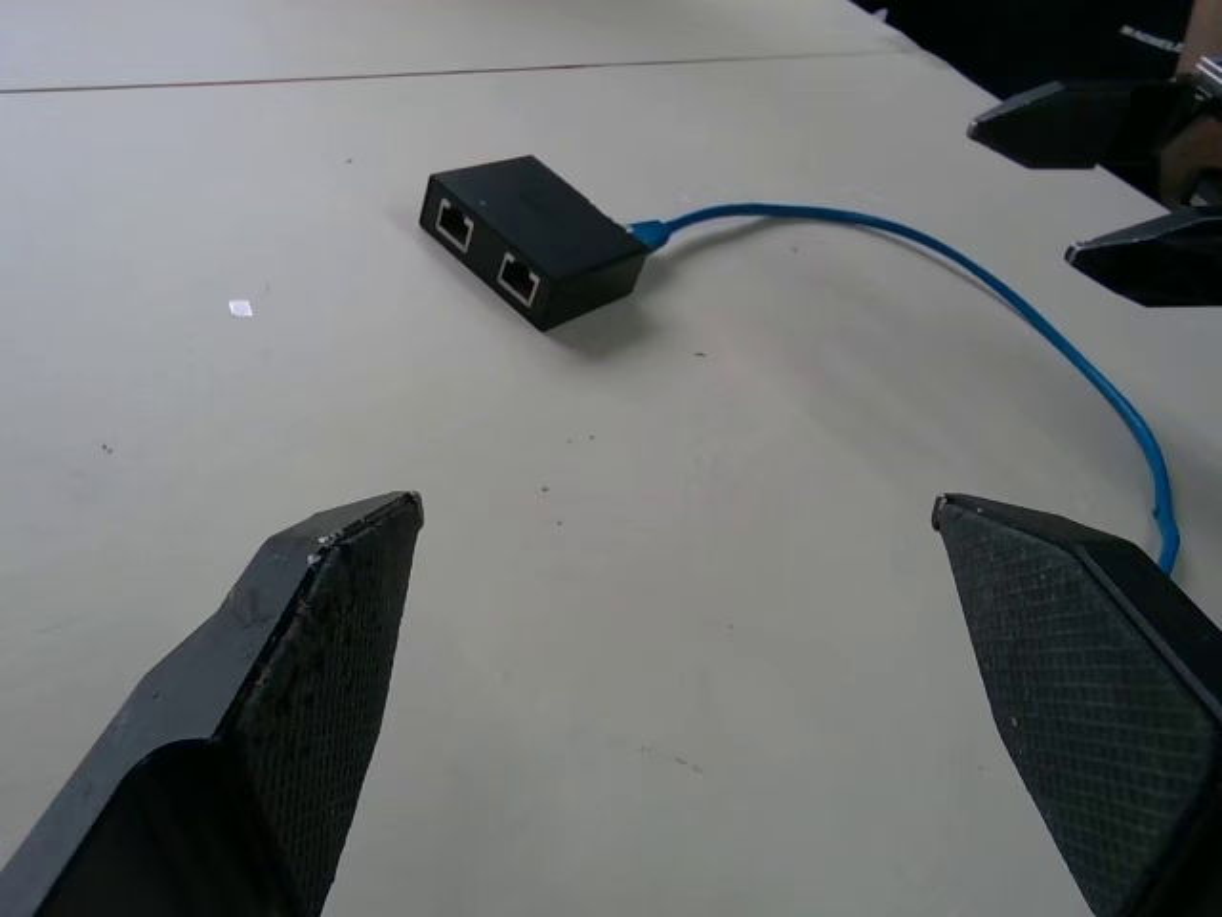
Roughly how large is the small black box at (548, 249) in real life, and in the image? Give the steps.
Physical size ~ 6.5 cm
Endpoints: (454, 170), (609, 301)
Apparent size = sqrt((609 - 454)**2 + (301 - 170)**2) = 203 px
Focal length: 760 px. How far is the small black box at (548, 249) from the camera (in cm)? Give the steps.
Distance = focal length * physical size / apparent size = 760 * 6.5 / 203 = 24.3 cm
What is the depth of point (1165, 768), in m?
0.060
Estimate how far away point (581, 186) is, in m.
0.295
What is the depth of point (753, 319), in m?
0.276
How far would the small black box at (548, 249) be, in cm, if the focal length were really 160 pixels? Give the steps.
Distance = focal length * physical size / apparent size = 160 * 6.5 / 203 = 5.1 cm
